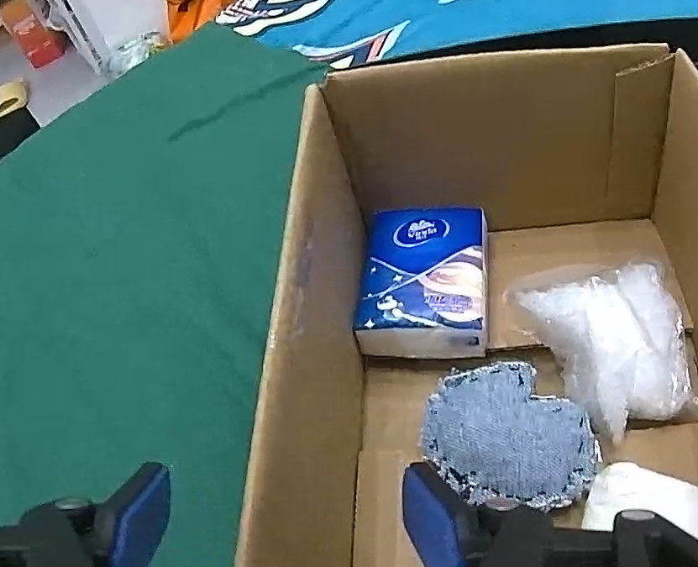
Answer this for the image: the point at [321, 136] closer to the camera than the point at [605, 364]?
No

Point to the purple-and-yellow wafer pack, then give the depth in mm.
This photo doesn't show any purple-and-yellow wafer pack.

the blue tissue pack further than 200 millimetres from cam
Yes

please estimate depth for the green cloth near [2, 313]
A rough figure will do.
Estimated at 386 millimetres.

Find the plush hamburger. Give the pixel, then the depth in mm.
There isn't a plush hamburger in this view.

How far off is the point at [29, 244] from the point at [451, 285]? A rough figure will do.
About 334 millimetres.

